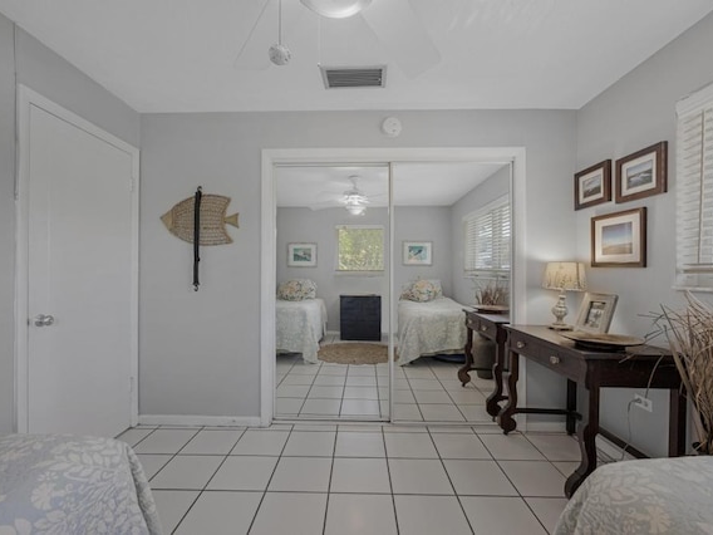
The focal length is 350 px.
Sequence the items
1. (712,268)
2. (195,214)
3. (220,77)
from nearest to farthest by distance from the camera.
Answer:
(712,268) → (220,77) → (195,214)

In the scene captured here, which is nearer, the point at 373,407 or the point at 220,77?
the point at 220,77

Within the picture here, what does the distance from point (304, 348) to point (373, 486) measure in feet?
5.78

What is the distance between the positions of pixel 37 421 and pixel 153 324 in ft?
3.01

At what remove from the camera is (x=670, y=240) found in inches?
75.1

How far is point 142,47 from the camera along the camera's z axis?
1918 mm

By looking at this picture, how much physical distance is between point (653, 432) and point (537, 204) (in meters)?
1.57

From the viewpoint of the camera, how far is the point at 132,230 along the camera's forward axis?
8.44 ft

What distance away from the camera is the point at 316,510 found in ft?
5.74

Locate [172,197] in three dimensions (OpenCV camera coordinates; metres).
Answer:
(-1.41, -0.53, 2.65)

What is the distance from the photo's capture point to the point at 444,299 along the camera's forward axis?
9.83 feet

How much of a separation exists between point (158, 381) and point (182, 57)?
88.0 inches

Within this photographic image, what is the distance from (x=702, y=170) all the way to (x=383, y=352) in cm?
301

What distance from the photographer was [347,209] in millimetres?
3514

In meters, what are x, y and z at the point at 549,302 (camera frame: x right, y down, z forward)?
(1.43, 0.26, 2.65)

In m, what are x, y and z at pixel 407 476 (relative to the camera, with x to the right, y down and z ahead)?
(0.29, 1.21, 2.05)

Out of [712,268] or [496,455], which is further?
[496,455]

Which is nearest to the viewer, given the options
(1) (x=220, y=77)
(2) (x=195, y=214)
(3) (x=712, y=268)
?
(3) (x=712, y=268)

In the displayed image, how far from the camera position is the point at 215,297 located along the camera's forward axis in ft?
8.69

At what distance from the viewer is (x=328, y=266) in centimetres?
373

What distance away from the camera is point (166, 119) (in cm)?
267

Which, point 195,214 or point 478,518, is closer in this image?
point 478,518

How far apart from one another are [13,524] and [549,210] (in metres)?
3.07
